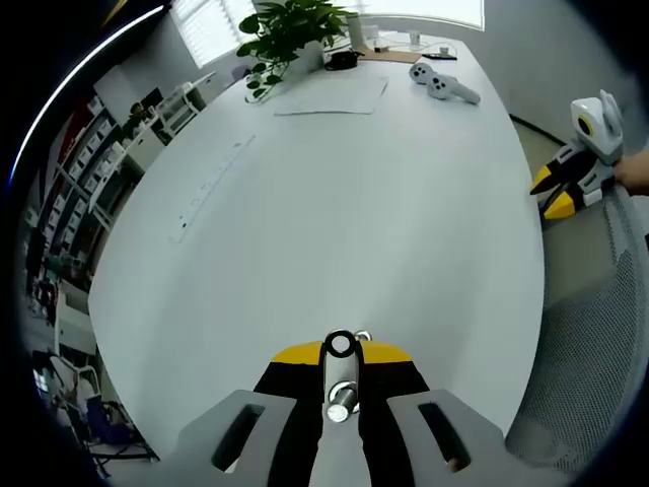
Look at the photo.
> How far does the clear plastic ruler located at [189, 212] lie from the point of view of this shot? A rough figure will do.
36cm from the camera.
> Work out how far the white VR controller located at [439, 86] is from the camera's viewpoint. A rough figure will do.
35cm or so.
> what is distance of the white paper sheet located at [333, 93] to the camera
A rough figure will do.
Around 45cm.
